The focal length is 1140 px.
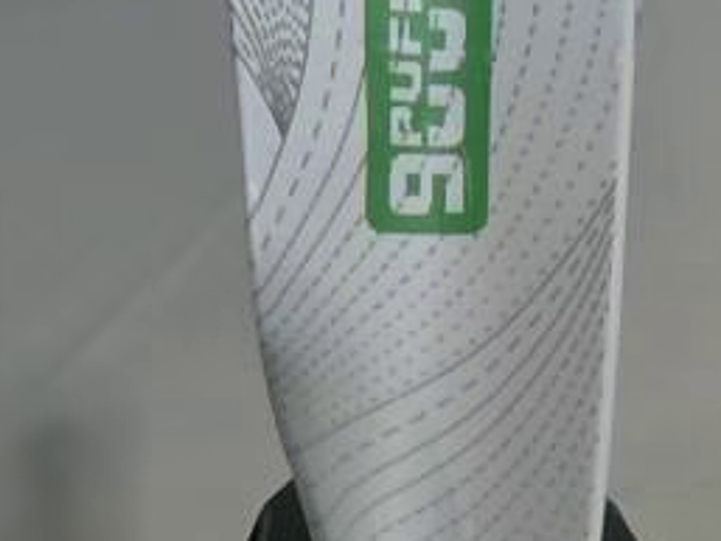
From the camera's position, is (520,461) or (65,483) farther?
(65,483)

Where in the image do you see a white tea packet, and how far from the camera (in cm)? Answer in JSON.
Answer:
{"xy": [450, 214], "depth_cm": 6.3}

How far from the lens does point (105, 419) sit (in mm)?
435

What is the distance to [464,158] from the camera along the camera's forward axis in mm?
63

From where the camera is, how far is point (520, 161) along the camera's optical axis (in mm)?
63

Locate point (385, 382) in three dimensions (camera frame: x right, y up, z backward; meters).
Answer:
(0.001, -0.006, -0.064)

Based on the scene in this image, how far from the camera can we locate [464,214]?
63mm

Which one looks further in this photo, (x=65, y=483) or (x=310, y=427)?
(x=65, y=483)

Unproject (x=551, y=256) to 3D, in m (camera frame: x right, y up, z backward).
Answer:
(0.011, 0.001, -0.063)

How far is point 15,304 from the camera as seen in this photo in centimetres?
47.5

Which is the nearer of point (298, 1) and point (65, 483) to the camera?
point (298, 1)

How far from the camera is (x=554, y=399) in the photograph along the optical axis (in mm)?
64

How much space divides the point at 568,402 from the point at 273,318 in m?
0.017

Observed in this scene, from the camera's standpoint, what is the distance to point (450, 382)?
63 millimetres

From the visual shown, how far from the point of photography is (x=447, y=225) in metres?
0.063
